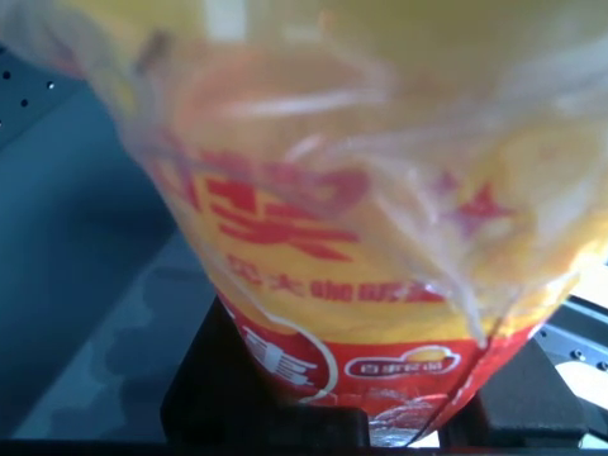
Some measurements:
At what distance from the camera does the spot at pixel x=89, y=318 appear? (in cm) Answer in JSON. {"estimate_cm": 23.3}
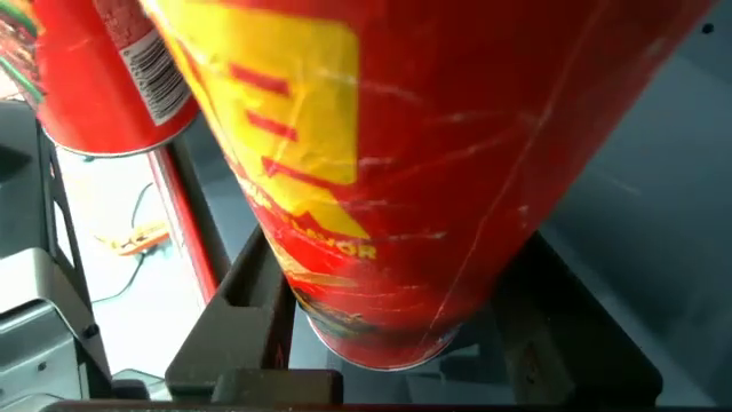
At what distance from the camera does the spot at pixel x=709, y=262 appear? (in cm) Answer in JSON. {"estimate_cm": 16.8}
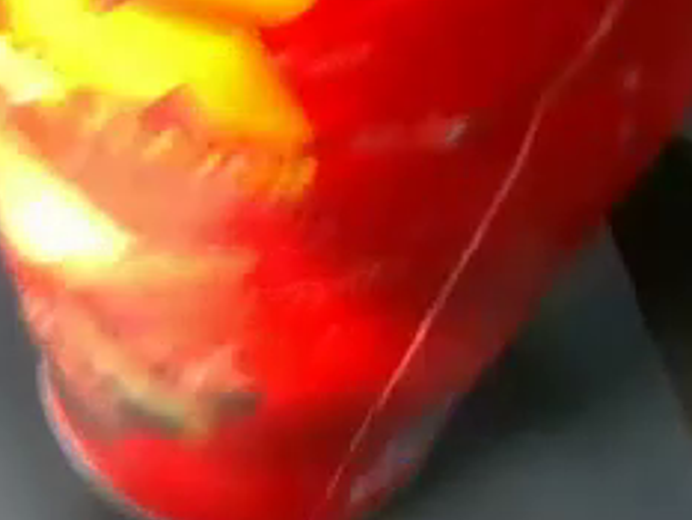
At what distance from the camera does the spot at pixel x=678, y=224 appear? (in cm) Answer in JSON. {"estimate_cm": 11.0}
